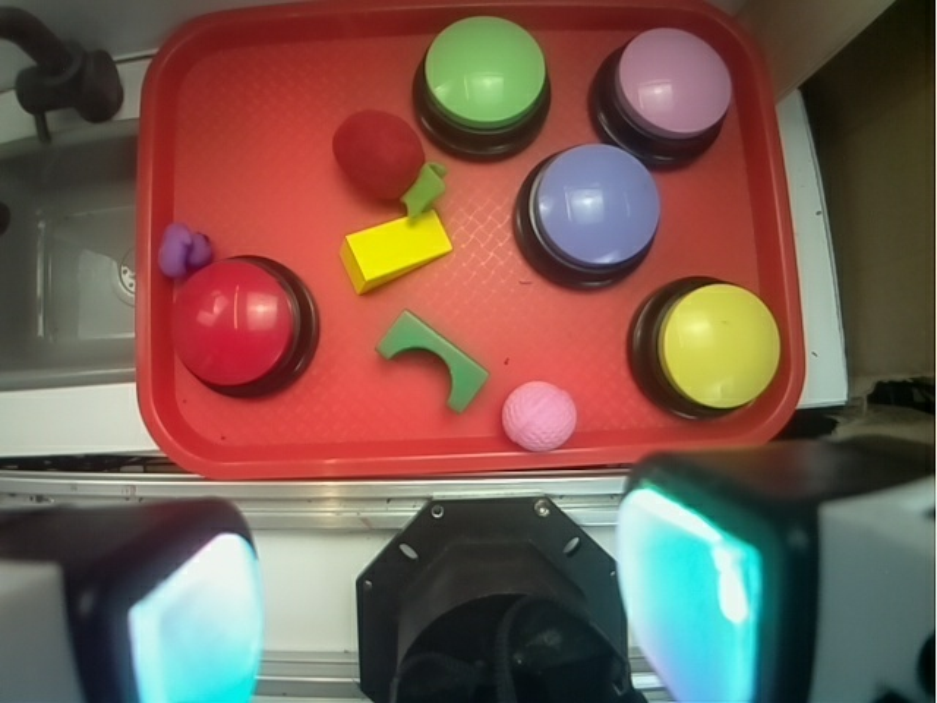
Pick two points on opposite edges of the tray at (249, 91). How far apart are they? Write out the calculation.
Physical size ≈ 39.7 cm
Edge pixels: (138, 241), (791, 232)
Apparent size = √((791 - 138)² + (241 - 232)²) = 653 px
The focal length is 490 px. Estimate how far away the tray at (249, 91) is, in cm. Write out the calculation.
Distance from the camera = focal length · physical size / apparent size = 490 · 39.7 / 653 = 29.8 cm
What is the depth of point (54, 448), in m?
0.287
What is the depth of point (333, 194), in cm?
29.3
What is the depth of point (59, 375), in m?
0.291
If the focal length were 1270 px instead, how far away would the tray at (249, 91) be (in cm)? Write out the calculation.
Distance from the camera = focal length · physical size / apparent size = 1270 · 39.7 / 653 = 77.2 cm
